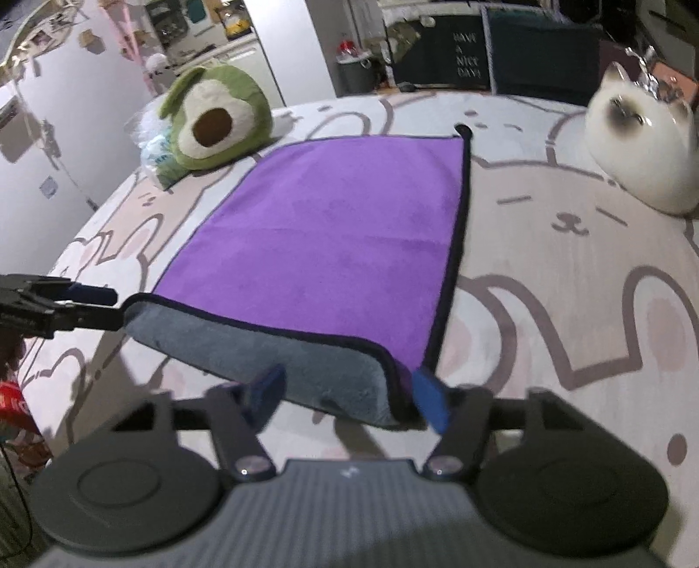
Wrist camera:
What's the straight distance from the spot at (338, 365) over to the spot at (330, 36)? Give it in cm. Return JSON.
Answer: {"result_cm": 233.4}
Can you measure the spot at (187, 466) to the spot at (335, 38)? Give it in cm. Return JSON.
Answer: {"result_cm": 247.2}
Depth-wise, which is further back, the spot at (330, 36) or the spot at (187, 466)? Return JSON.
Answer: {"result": "spot at (330, 36)"}
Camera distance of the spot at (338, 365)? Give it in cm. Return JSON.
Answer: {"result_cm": 19.2}
